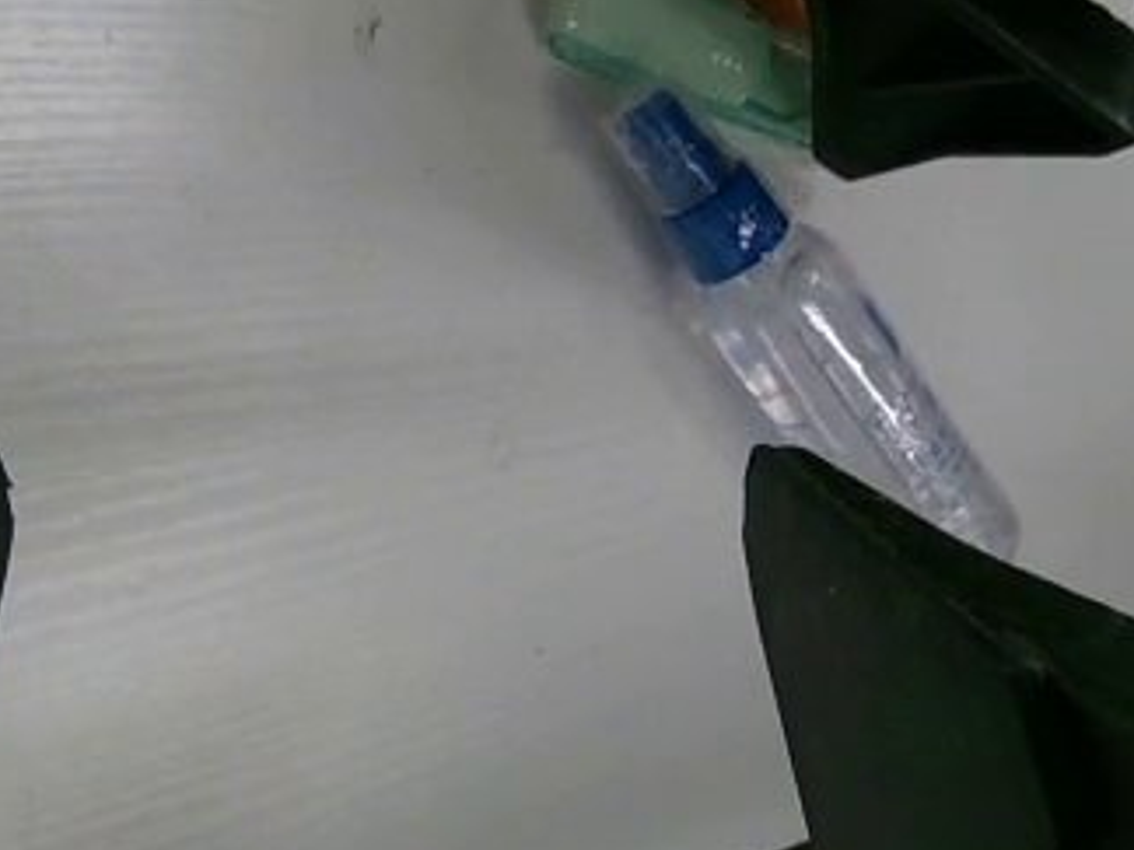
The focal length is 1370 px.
Before I pick it up, is the blue cap at pixel (726, 218) wider than 2 inches?
(A) No
(B) Yes
A

Calculate the distance from the bottle at pixel (796, 323) to the blue cap at pixel (726, 218).
(A) 1 inch
(B) 2 inches
A

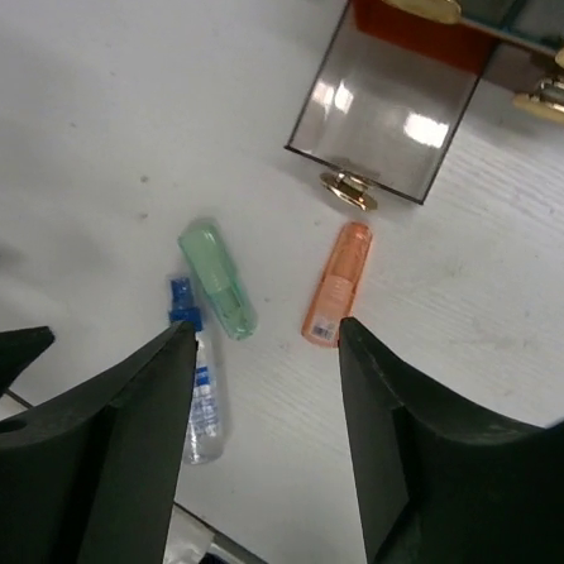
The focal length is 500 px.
Before I pick it up, is the bottle at pixel (334, 297) wider than 0.53 inches?
(A) No
(B) Yes
B

Calculate the distance from the blue cap at pixel (185, 291) to the bottle at pixel (334, 297).
(A) 6 inches
(B) 4 inches
B

